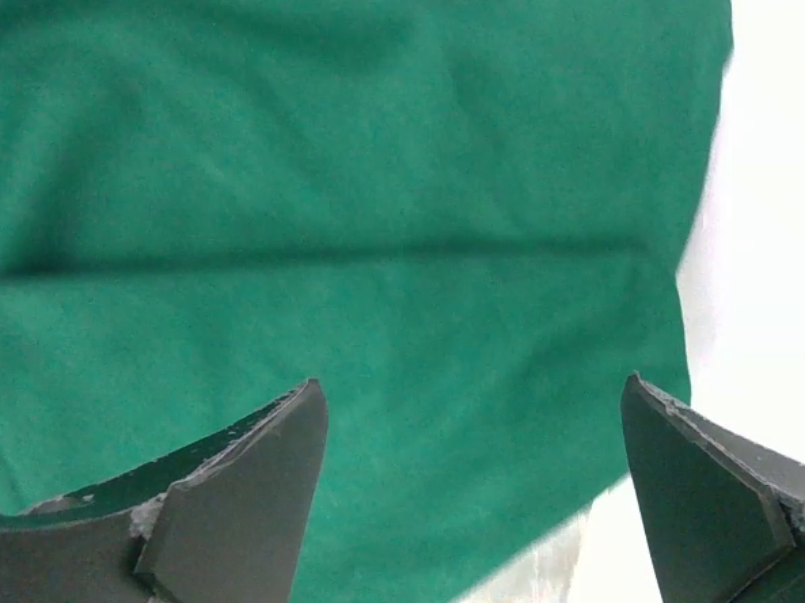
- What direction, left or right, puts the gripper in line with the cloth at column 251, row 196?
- left
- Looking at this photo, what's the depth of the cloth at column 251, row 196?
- approximately 9.4 inches
